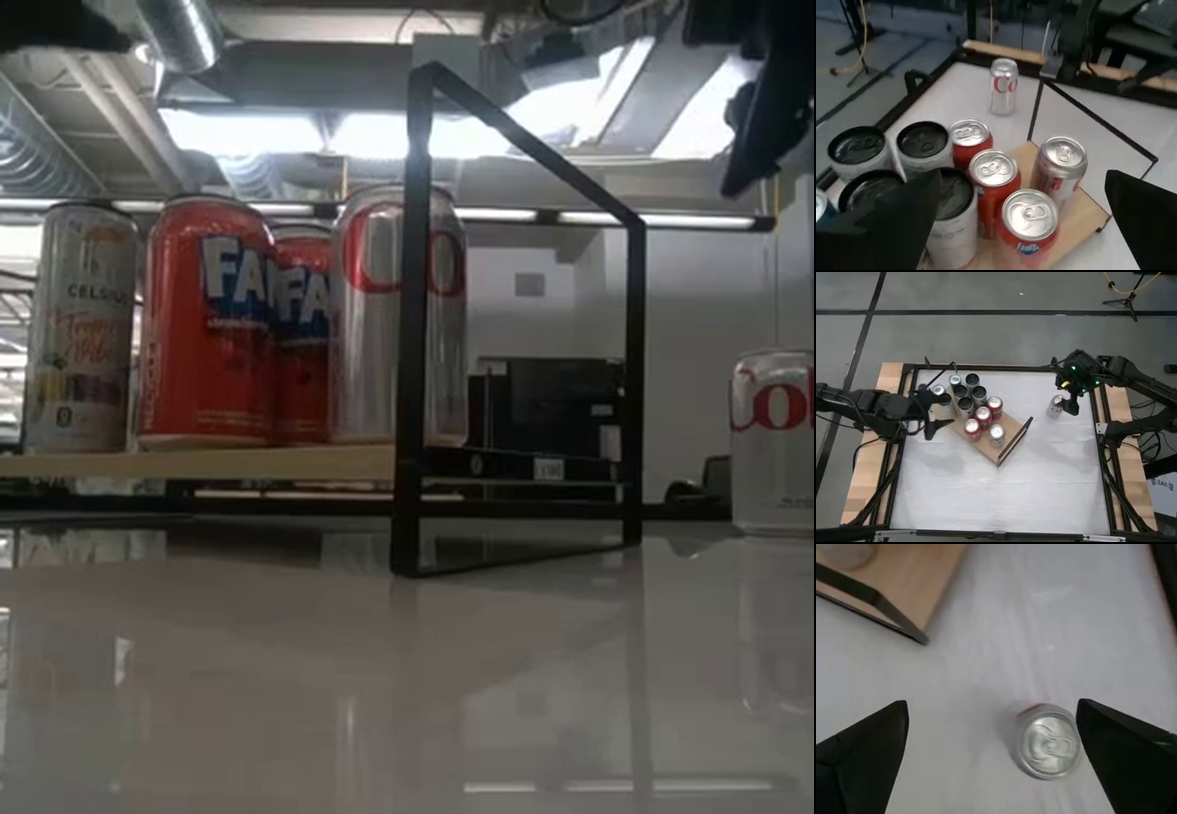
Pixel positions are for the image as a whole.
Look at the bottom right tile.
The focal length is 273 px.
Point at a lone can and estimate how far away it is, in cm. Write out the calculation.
Location: (1049, 741)
Edges: (1031, 707), (1056, 777)
Span in the image = sqrt((1056 - 1031)^2 + (777 - 707)^2) = 74 px
Real span ≈ 6.1 cm
Distance from the camera = focal length * real span / span in the image = 273 * 6.1 / 74 = 22.5 cm
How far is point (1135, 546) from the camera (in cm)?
35.8
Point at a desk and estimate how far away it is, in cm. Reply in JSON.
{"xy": [976, 631], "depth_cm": 35.5}
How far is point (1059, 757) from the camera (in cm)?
21.8
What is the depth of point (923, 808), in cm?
33.5
